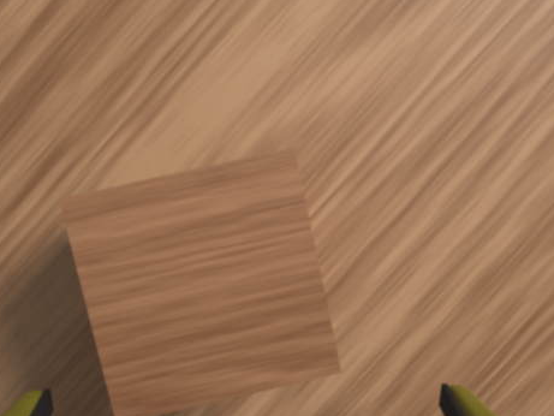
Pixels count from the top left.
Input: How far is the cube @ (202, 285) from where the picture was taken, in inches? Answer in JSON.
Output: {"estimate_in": 3.4}
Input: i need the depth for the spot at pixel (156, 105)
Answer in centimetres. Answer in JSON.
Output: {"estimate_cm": 12.3}
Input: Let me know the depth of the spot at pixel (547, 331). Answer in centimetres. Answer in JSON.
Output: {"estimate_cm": 13.4}
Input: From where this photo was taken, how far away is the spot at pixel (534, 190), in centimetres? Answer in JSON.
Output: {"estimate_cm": 13.1}
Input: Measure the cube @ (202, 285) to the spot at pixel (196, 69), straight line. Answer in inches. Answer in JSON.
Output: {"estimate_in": 2.2}
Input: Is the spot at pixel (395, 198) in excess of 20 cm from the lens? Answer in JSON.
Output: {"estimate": false}
